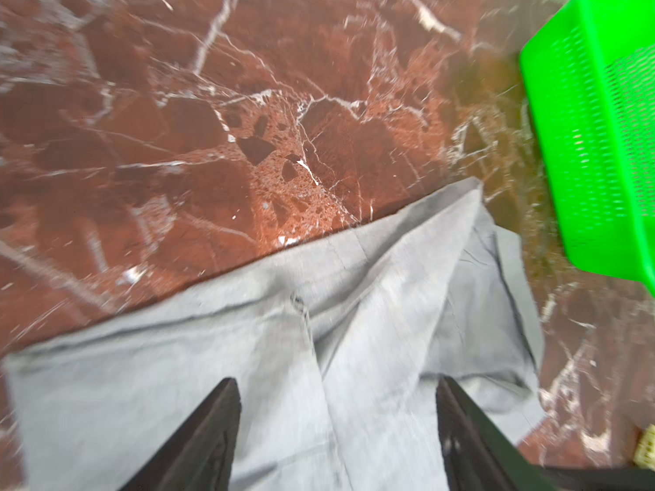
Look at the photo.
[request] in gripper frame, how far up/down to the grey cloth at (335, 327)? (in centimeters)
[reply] It's 9.4 cm down in the gripper's frame.
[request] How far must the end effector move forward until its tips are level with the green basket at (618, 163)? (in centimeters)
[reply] Roughly 23.9 cm ahead of the tips.
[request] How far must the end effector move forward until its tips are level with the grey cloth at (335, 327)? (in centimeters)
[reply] Roughly 12.5 cm ahead of the tips.
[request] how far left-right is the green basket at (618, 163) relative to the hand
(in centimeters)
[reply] For the green basket at (618, 163): 29.8 cm right.
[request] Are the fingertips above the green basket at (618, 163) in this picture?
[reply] No.
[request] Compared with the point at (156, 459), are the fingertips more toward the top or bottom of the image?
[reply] The fingertips are nearer the top of the image than the point at (156, 459).
